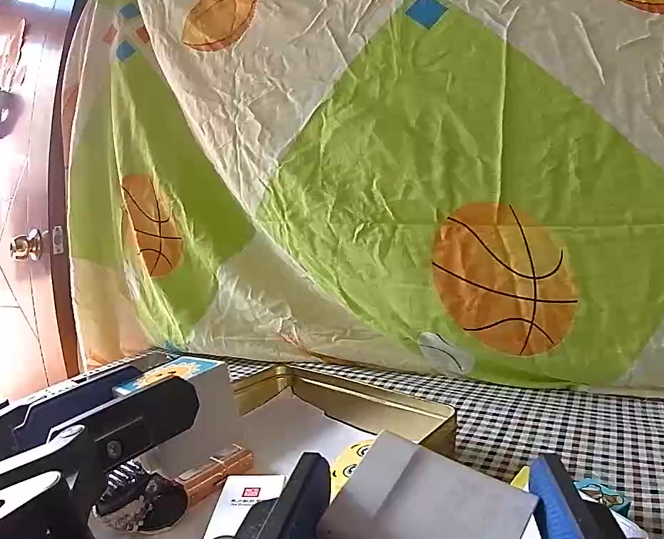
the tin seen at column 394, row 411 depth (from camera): 0.341 meters
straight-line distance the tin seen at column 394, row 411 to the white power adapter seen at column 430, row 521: 0.261 meters
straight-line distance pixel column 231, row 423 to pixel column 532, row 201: 0.363 meters
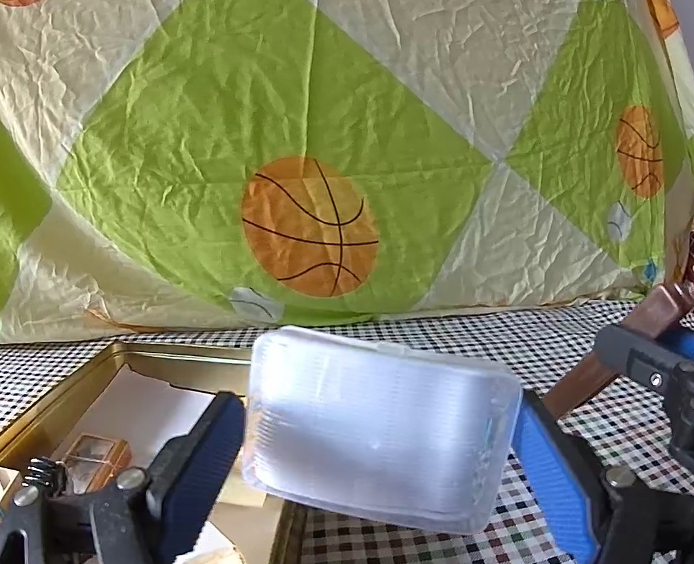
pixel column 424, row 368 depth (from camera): 0.105 meters
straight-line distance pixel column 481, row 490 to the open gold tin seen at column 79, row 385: 0.303 meters
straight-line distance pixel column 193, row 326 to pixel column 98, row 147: 0.247 meters
